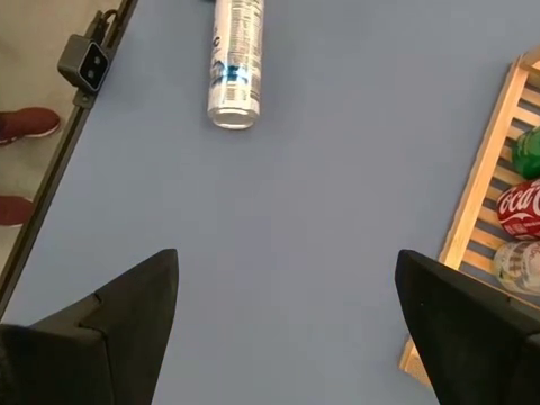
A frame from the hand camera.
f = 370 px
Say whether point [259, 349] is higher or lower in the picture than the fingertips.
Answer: lower
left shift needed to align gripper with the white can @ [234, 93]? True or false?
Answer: true
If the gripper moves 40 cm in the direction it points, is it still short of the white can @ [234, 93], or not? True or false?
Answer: false
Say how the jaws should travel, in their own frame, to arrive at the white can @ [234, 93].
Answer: 3.5 cm left, 3.1 cm up, 30.1 cm forward
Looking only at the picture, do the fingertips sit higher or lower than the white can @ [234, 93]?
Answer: lower
